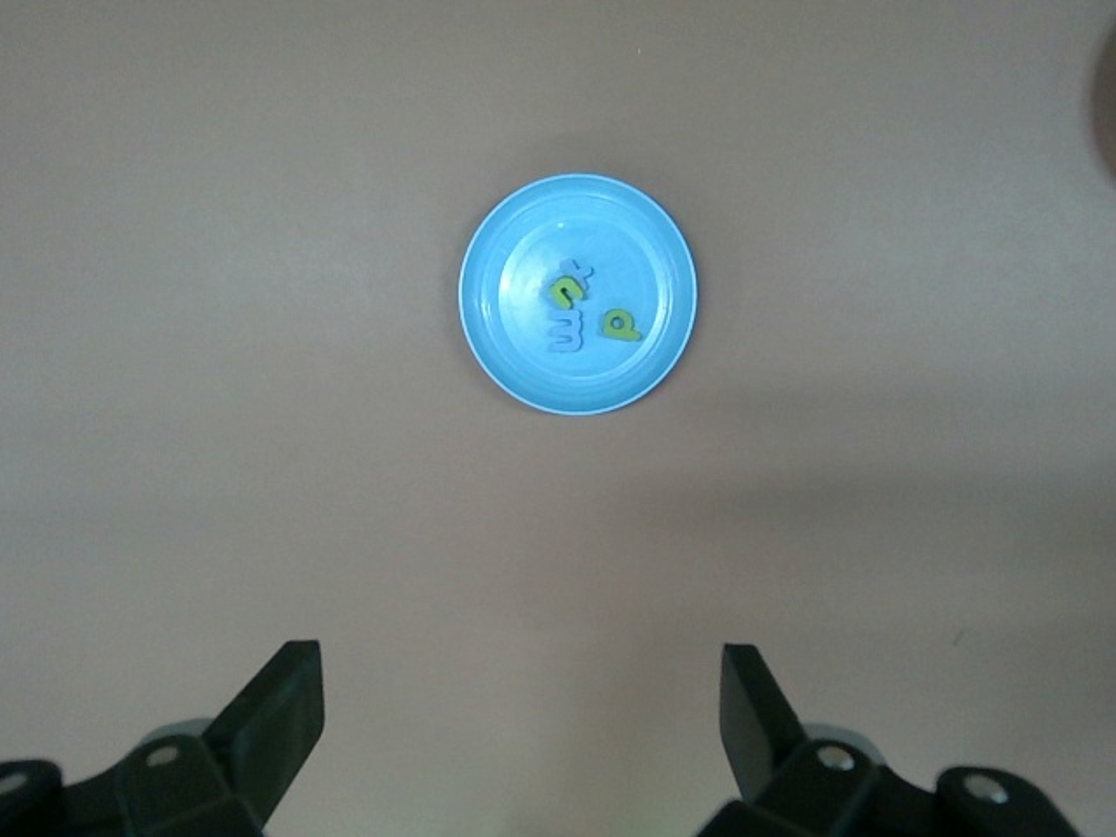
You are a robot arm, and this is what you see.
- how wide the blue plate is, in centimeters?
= 19.9
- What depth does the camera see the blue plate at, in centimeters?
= 57.9
